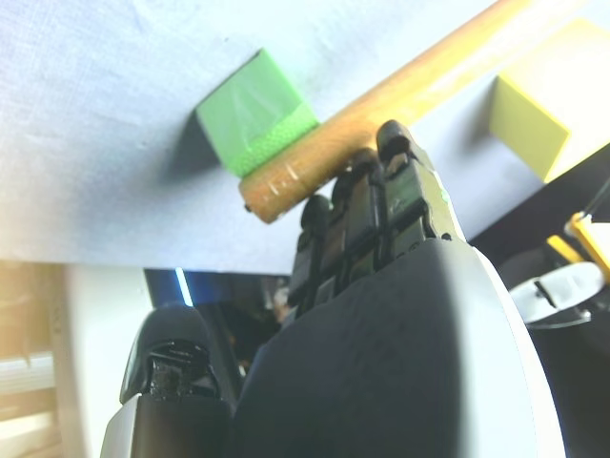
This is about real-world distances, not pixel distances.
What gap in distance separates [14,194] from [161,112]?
0.102 meters

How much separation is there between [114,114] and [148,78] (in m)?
0.029

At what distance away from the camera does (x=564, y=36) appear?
1.056 feet

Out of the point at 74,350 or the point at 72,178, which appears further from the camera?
the point at 74,350

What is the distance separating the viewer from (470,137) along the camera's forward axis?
1.299 ft

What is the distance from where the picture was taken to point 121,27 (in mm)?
152

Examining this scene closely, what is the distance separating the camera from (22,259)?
222 millimetres

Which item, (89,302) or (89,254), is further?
(89,302)

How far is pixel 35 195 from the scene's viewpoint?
0.193 meters

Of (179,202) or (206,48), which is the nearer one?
(206,48)

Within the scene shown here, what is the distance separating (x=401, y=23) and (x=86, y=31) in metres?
0.200

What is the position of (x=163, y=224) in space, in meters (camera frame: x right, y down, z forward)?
(-0.140, -0.016, 0.270)

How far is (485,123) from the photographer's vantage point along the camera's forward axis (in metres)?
0.386

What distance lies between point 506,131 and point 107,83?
0.385m

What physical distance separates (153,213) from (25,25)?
0.466ft

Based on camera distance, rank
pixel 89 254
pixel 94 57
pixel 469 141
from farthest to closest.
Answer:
pixel 469 141 > pixel 89 254 > pixel 94 57

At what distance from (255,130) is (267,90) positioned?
2.7 centimetres

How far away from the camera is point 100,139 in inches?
7.44

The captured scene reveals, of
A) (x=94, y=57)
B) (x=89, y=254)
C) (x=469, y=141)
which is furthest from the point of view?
(x=469, y=141)

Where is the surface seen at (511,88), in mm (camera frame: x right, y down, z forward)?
(188, -158, 316)

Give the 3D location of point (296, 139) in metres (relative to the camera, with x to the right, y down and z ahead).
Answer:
(-0.017, -0.059, 0.179)

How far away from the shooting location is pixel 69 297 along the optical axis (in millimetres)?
437

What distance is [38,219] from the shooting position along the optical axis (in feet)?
0.678
